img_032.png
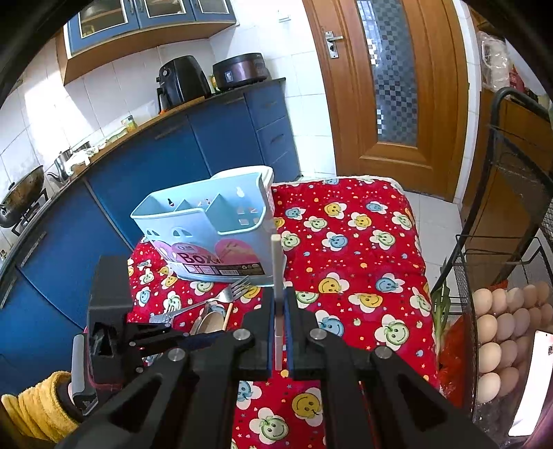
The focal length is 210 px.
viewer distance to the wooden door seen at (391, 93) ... 83.7 centimetres
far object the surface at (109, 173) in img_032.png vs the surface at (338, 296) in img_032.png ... The surface at (109, 173) in img_032.png
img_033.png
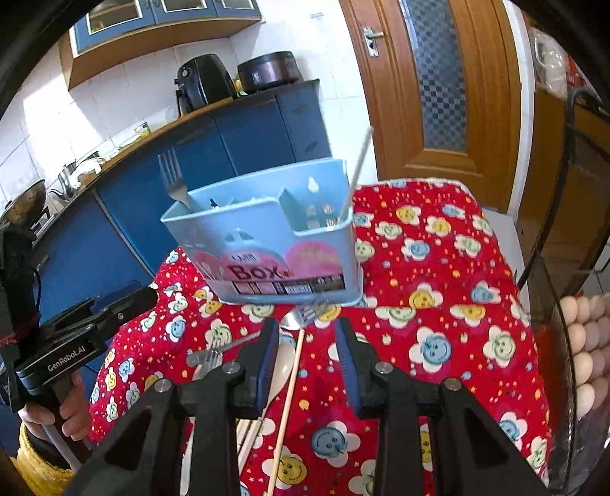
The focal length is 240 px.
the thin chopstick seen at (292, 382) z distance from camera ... 19.3 centimetres
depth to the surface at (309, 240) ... 19.0 centimetres
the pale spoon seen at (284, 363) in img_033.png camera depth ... 20.8 centimetres
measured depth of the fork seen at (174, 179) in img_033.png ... 22.3 centimetres
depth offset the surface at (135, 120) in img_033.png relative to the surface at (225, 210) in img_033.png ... 55.9 centimetres
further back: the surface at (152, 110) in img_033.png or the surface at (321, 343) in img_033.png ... The surface at (152, 110) in img_033.png
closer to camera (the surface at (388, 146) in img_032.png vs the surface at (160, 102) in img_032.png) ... The surface at (160, 102) in img_032.png
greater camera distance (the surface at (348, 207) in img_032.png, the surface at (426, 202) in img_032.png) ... The surface at (426, 202) in img_032.png
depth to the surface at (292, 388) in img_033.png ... 18.9 centimetres
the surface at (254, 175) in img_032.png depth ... 23.1 centimetres
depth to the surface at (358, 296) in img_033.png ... 24.7 centimetres
